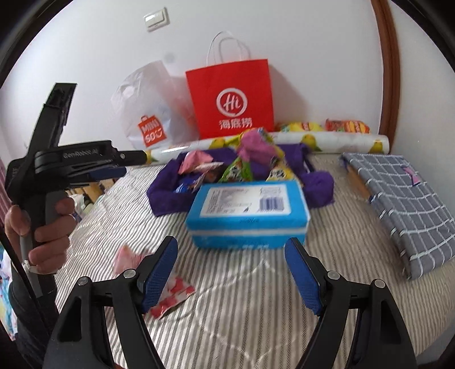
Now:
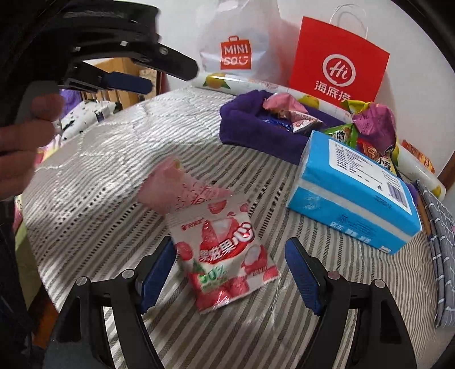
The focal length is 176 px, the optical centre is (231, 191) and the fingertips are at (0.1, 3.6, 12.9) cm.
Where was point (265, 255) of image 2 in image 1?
[181, 281]
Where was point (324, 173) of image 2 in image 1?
[197, 222]
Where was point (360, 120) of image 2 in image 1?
[242, 151]
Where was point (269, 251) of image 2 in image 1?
[188, 278]
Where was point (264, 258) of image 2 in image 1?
[180, 284]
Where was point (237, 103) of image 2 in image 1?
[155, 184]
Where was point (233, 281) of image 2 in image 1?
[167, 298]
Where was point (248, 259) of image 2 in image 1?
[169, 286]
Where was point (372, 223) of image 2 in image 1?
[255, 236]
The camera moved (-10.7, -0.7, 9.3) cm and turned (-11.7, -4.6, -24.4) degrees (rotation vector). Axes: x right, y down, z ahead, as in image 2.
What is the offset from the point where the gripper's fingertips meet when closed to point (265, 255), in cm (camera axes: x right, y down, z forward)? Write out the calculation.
Same point in image 1: (181, 281)
Lens distortion: too large to triangulate
Depth by eye: about 12.8 cm
Right of the camera: about 2.6 cm
Down from the camera: about 5.0 cm
Offset = (right, down, depth) - fingertips = (2.6, 5.0, 12.8) - (0.1, 3.6, 12.9) = (2.5, 1.4, -0.1) cm
Would the fingertips close on that exact spot? maybe
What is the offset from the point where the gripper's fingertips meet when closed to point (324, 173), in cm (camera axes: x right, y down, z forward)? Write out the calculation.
Same point in image 1: (197, 222)
Lens distortion: too large to triangulate
Depth by eye: about 12.9 cm
Right of the camera: about 7.6 cm
Down from the camera: about -1.5 cm
Offset = (right, down, depth) - fingertips = (7.6, -1.5, 12.9) - (0.1, 3.6, 12.9) = (7.5, -5.1, 0.0) cm
Would the fingertips close on that exact spot? no
